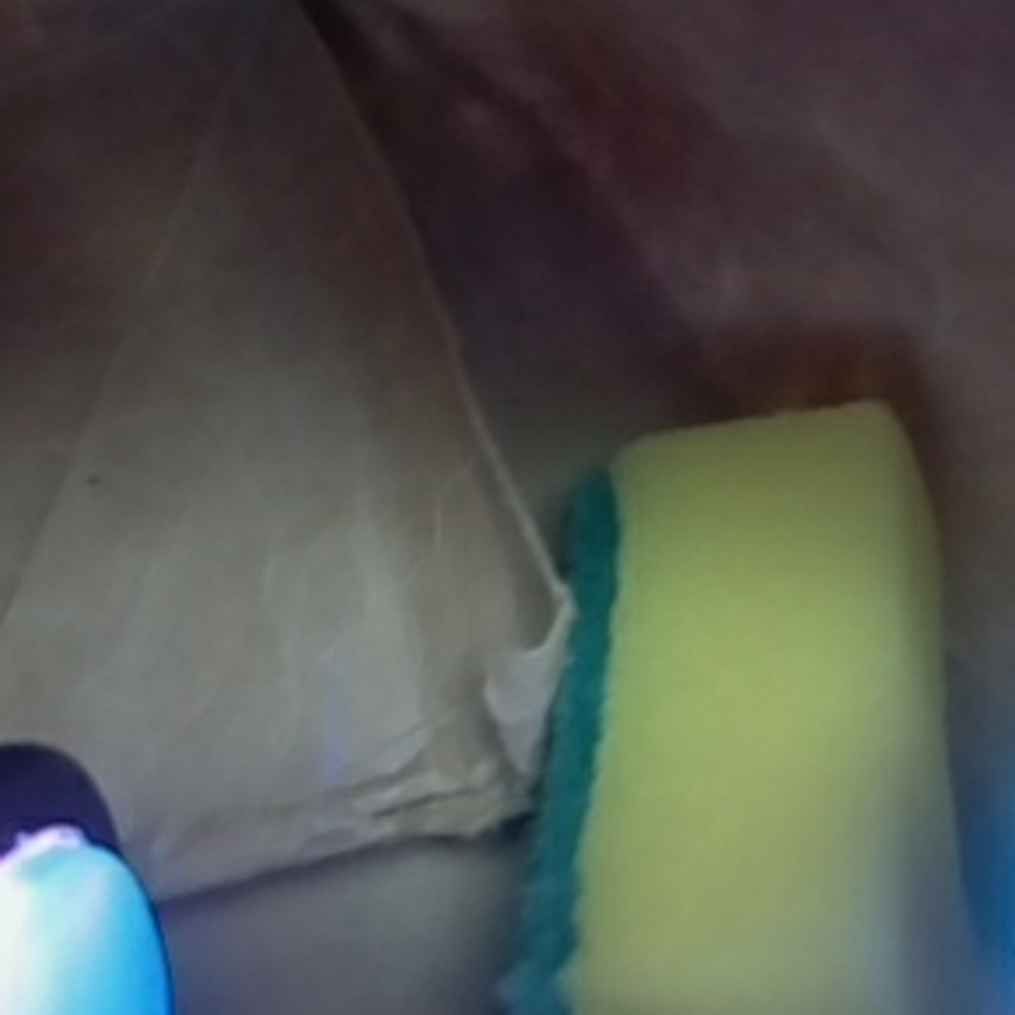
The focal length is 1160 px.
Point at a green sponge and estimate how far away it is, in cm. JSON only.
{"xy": [743, 764], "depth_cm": 8.5}
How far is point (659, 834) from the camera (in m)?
0.08
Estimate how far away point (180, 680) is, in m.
0.11
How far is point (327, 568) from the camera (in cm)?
11.3
